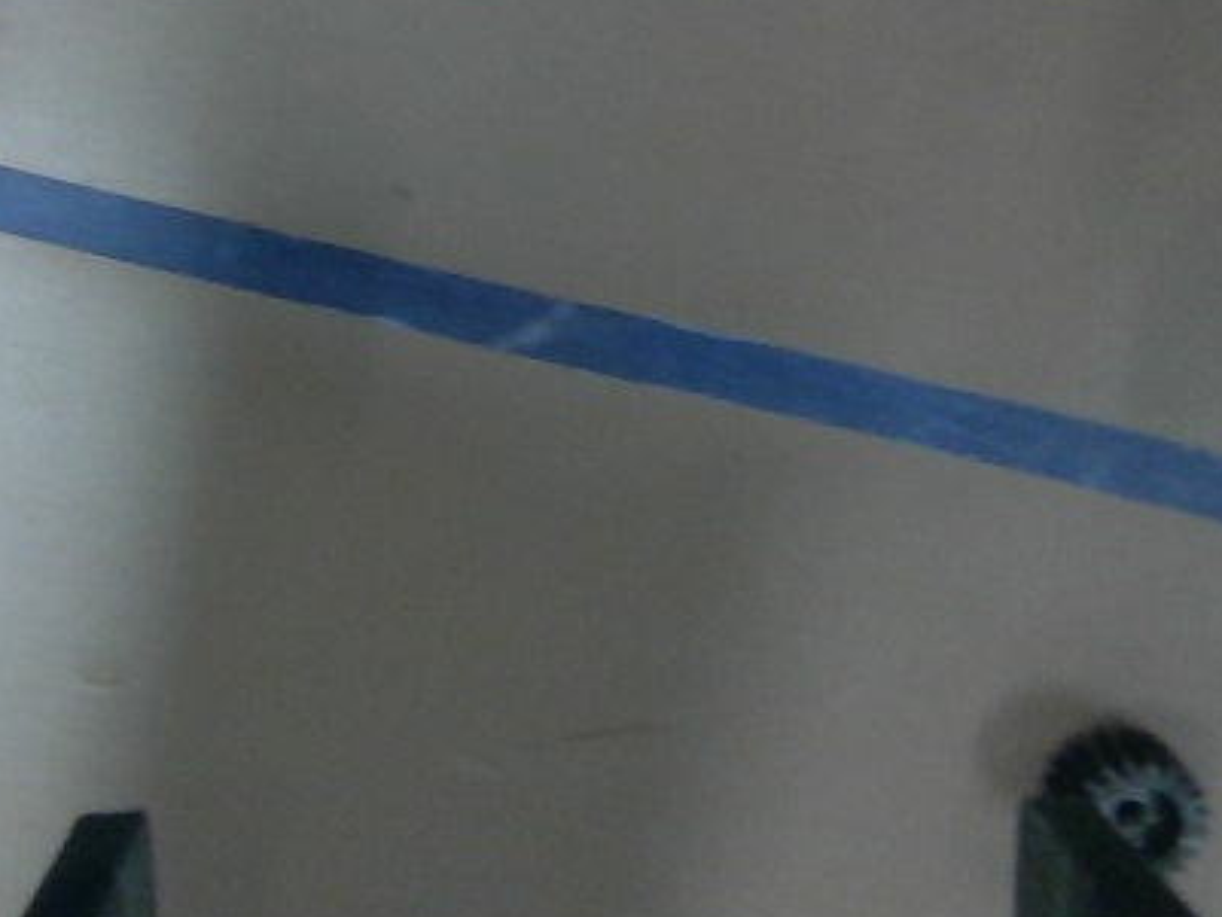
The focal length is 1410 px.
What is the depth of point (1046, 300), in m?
0.197
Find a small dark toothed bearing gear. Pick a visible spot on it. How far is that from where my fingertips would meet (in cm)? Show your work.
Where the fingertips would meet: pixel (574, 835), depth ≈ 16.0 cm
Small dark toothed bearing gear: pixel (1116, 766), depth ≈ 20.9 cm
Forward = object depth − fingertip depth = 20.9 − 16.0 = 4.9 cm
Right of the fingertips ≈ 8.4 cm
Down from the fingertips ≈ 0.7 cm
Straight-line distance = √(forward² + right² + down²) = √(4.9² + 8.4² + 0.7²) = 9.7 cm
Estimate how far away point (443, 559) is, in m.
0.212
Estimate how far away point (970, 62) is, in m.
0.191
